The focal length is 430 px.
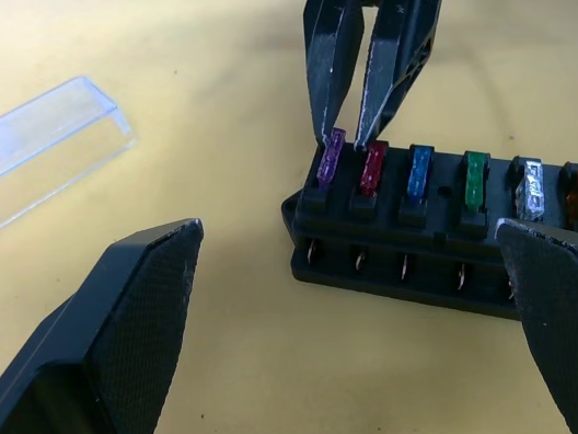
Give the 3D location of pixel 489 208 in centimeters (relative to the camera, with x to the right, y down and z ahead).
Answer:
(6.3, -0.3, 13.2)

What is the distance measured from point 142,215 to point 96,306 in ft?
0.398

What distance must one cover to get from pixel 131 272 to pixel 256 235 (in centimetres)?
10.0

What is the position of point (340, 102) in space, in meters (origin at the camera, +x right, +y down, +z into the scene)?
(0.017, -0.038, 0.142)

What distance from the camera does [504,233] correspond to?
0.100 meters

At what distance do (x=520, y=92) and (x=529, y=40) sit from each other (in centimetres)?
4.5

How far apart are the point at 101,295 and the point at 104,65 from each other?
0.217m

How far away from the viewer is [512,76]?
0.684 ft

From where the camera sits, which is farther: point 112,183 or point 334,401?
point 112,183

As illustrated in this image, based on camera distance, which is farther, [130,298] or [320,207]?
[320,207]

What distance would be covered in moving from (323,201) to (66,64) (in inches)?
7.81

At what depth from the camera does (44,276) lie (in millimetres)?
169

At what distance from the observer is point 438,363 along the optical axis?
5.34 inches

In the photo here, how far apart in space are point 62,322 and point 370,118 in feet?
0.312

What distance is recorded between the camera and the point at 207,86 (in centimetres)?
22.5

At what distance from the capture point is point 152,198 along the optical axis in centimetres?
18.6

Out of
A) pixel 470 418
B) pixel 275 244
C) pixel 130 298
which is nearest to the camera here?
pixel 130 298

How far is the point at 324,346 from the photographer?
145 millimetres

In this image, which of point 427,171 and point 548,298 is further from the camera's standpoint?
point 427,171

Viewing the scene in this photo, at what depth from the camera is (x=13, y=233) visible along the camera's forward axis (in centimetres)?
18.3

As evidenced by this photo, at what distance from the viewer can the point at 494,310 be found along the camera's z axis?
5.46 inches

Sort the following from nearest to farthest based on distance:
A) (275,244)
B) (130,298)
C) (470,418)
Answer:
(130,298) → (470,418) → (275,244)

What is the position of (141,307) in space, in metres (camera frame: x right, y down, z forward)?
(-0.024, 0.015, 0.072)
